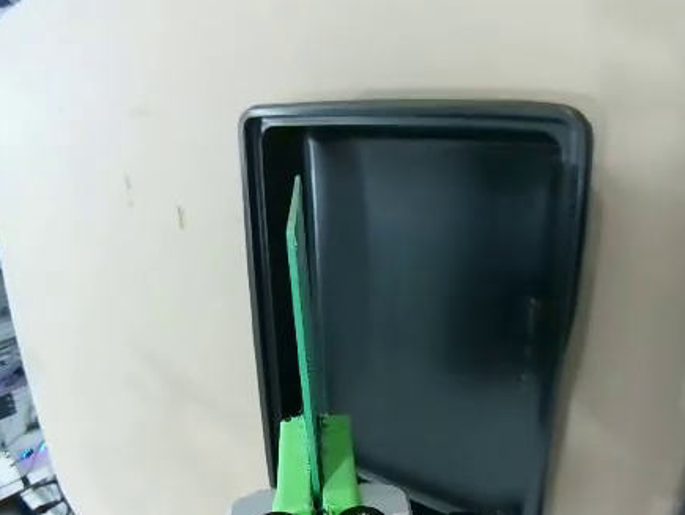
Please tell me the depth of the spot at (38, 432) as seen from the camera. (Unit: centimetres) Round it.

258cm.

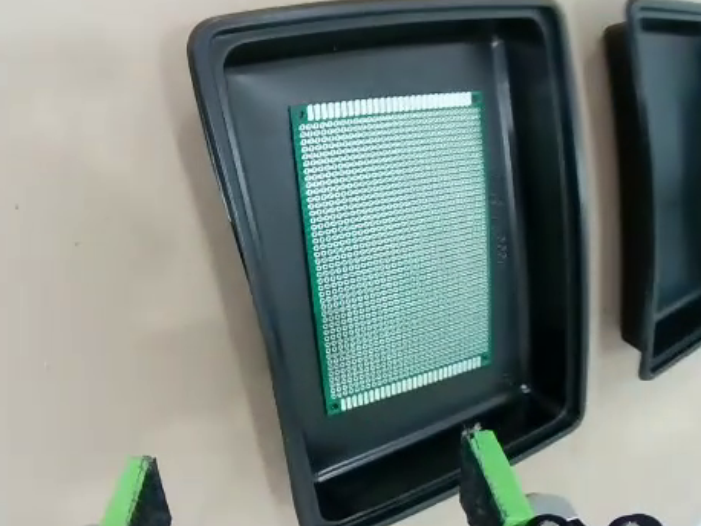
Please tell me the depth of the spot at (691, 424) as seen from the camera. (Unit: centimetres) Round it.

35cm.

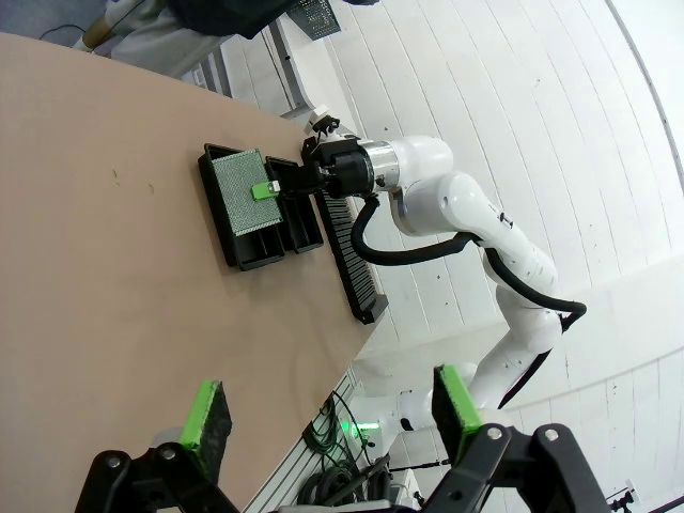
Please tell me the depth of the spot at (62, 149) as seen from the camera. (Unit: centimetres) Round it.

31cm.

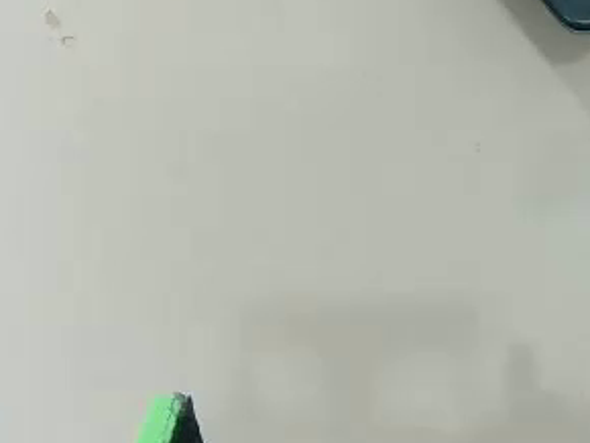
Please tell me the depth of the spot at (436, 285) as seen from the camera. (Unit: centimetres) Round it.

25cm.

